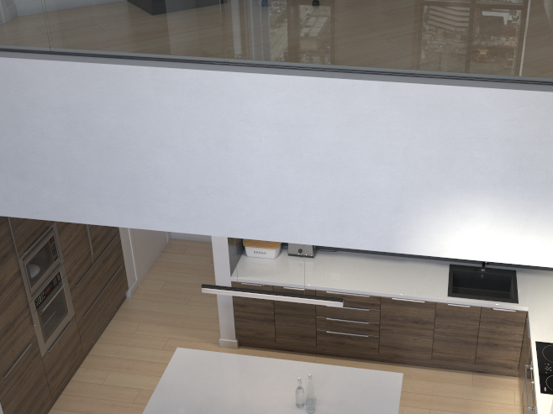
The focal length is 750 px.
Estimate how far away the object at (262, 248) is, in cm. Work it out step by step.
Endpoints: (242, 244), (281, 247)
Real size ≈ 37.6 cm
Apparent size = √((281 - 242)² + (247 - 244)²) = 39 px
Distance from the camera = focal length × real size / apparent size = 750 × 37.6 / 39 = 723.1 cm
